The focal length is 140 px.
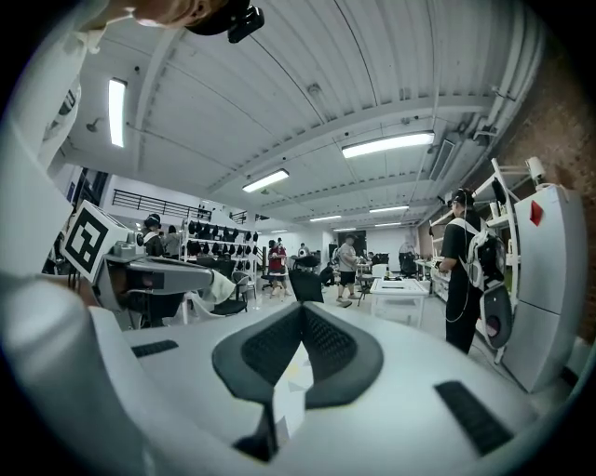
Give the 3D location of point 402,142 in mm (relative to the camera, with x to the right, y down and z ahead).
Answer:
(1237, -1128, 1322)

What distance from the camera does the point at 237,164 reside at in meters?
2.468

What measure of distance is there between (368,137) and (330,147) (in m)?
0.631

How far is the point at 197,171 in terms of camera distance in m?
2.541

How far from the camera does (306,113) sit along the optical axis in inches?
57.52

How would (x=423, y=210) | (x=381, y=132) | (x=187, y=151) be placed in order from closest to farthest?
(x=381, y=132) → (x=187, y=151) → (x=423, y=210)

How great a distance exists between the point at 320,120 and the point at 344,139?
0.517 m

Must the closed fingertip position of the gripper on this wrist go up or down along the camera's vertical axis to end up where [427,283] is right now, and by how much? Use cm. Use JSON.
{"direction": "down", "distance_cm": 121.6}

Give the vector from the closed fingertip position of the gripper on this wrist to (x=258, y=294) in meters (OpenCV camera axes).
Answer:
(-1.266, 1.697, 3.639)

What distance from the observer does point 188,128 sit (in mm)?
1415

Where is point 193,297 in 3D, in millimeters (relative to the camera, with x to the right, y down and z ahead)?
(-1003, 591, 1023)

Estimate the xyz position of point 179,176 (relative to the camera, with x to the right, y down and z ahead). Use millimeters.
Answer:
(-2969, -1391, 2574)

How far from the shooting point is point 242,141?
1.896 m

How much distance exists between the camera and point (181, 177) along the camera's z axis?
103.28 inches

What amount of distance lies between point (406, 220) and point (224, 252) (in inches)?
217.59

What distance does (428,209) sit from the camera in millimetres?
3708

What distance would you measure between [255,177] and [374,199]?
11.822 feet

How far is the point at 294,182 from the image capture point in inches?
131.10

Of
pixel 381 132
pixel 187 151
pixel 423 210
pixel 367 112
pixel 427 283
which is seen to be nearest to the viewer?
pixel 367 112

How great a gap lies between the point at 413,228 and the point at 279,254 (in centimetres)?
450.8

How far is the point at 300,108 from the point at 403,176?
2640mm

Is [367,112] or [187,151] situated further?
[187,151]

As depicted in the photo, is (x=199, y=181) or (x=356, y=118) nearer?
(x=356, y=118)

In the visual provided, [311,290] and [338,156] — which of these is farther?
[338,156]

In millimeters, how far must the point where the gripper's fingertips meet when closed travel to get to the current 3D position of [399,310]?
1680

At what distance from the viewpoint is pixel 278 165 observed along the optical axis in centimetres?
255.1

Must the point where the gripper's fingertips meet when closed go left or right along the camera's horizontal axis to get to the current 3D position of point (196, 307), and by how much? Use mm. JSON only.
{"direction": "left", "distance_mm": 958}
